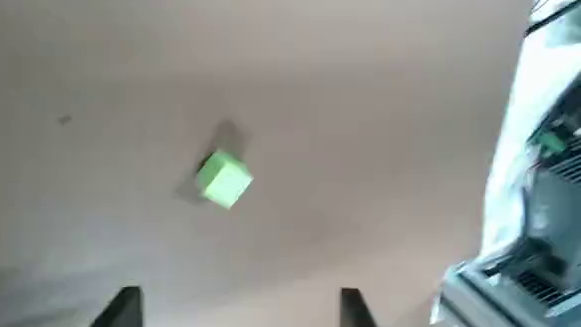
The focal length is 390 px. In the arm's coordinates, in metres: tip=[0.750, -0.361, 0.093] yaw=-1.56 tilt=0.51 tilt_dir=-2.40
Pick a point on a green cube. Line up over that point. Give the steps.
Green cube: pixel (223, 178)
Spot straight below the gripper: (200, 194)
Gap right in the picture ≈ 0.010 m
Gap up in the picture ≈ 0.019 m
Picture right, in the arm's axes = (cos(yaw), sin(yaw)) = (cos(-1.56), sin(-1.56)) = (0.011, -1.000)
Picture up, in the arm's axes = (-sin(yaw), cos(yaw)) = (1.000, 0.011)
Move = gap right * picture right + gap up * picture up = 0.010 * (0.011, -1.000) + 0.019 * (1.000, 0.011) = (0.019, -0.010) m
Target = tip + move = (0.750, -0.361) + (0.019, -0.010) = (0.769, -0.371) m
Length of the move = sqrt(0.019^2 + (-0.010)^2) = 0.021 m
Lined up before the move (within 0.02 m)? 0.021 >= 0.02, so no
